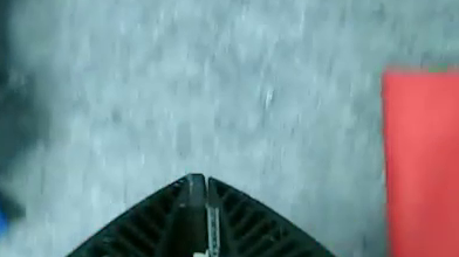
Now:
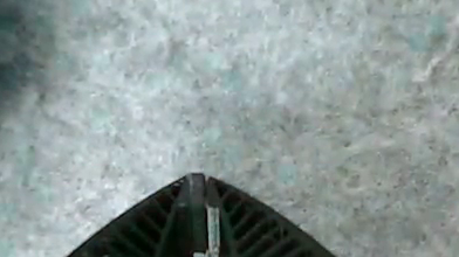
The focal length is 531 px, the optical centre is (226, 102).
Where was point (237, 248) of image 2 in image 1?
on the gripper
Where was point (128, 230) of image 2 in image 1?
on the gripper
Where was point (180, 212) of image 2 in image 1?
on the gripper
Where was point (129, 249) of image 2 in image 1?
on the gripper
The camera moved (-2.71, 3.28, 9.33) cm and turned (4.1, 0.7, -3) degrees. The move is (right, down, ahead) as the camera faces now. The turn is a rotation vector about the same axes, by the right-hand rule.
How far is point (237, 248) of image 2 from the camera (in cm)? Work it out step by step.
Match in image 1: it moves with the camera, so can't triangulate
Estimated depth ≈ 10.3 cm
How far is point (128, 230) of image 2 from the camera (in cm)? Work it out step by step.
Match in image 1: it moves with the camera, so can't triangulate
Estimated depth ≈ 10.6 cm
